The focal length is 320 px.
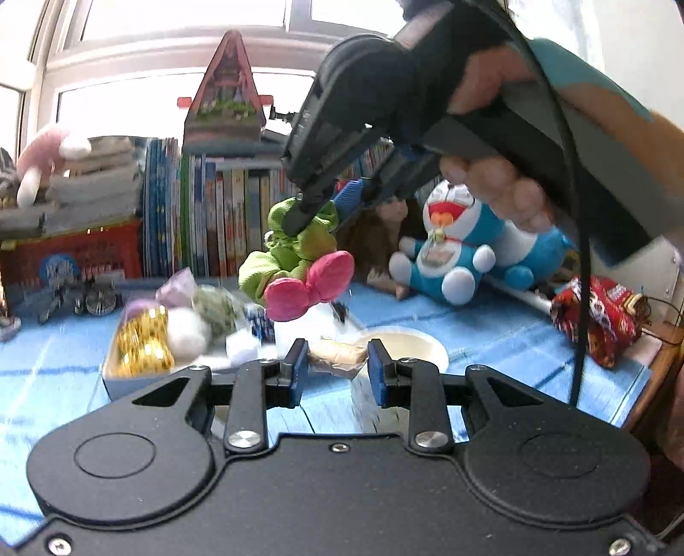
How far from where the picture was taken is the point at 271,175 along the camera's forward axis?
636 mm

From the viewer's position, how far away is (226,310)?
1.200ft

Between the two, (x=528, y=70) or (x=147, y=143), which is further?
(x=147, y=143)

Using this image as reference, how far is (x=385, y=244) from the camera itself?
61.6cm

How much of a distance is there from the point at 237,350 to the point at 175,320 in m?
0.10

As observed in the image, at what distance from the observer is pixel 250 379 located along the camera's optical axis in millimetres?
89

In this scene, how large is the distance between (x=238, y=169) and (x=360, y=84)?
0.54m

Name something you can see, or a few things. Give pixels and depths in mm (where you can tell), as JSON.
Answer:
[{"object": "red packet", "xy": [598, 316], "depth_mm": 328}, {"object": "small red-roofed model house", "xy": [226, 94], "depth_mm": 600}, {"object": "pink bow", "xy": [308, 286], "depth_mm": 214}, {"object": "bright window", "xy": [128, 107]}, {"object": "white paper cup", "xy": [410, 342], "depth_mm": 250}]

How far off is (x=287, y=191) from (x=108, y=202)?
367 mm

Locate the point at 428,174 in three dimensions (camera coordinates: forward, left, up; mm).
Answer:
(205, -60, 64)

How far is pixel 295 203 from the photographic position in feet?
0.68

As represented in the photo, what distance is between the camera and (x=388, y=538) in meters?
0.04

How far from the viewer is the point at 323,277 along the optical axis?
8.39 inches

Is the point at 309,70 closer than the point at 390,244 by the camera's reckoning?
No

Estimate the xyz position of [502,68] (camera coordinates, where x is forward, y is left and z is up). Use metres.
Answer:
(0.102, -0.069, 0.085)

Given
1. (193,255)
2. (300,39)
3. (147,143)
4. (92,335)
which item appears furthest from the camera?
(300,39)

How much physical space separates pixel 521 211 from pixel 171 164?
58.4 cm

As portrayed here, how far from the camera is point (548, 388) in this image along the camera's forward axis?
11.82 inches
